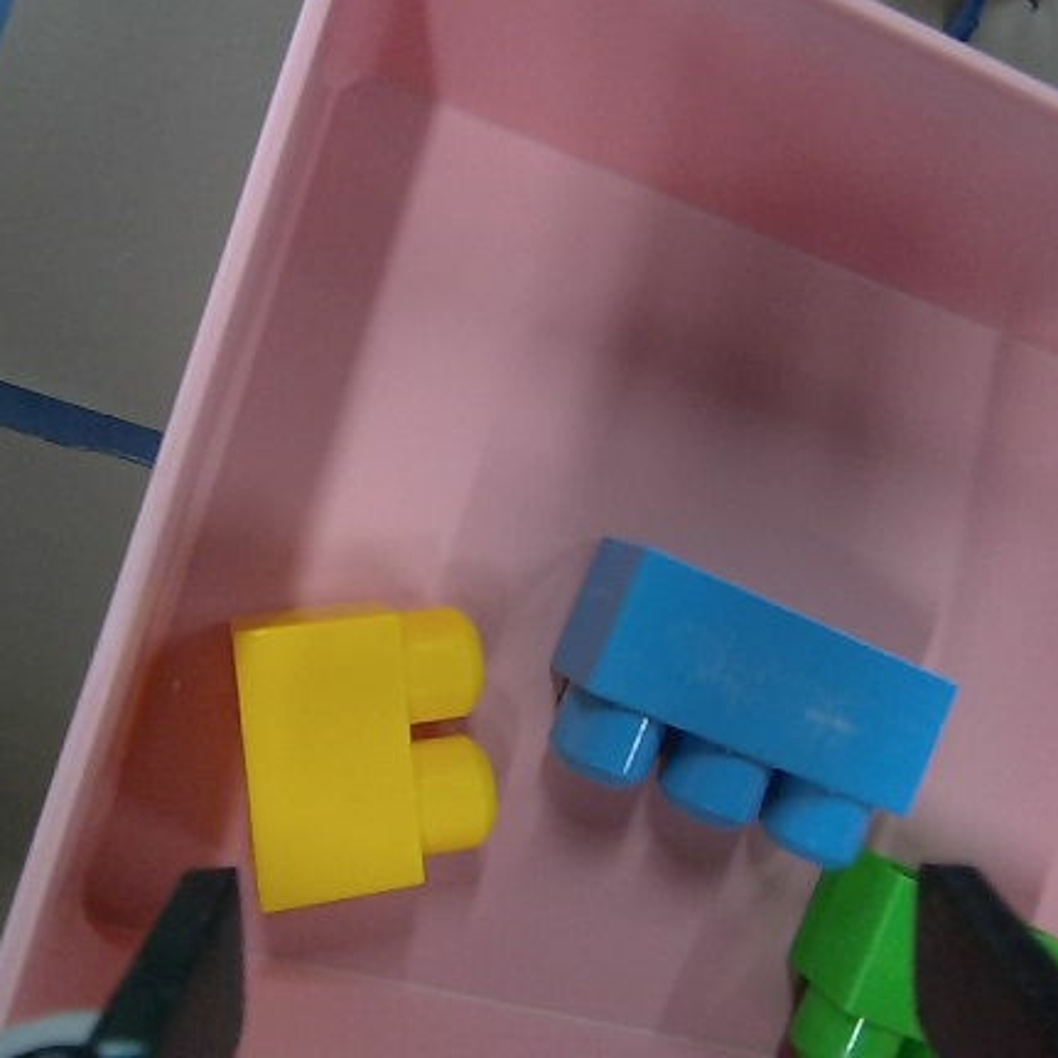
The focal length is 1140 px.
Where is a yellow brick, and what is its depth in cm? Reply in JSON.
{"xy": [339, 767], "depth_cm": 25.7}
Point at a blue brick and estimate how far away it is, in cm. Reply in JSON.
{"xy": [762, 703], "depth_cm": 28.2}
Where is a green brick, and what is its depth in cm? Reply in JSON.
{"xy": [884, 948], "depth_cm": 29.3}
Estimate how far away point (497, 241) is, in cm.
30.0
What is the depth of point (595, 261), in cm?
30.8
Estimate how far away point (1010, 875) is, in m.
0.34
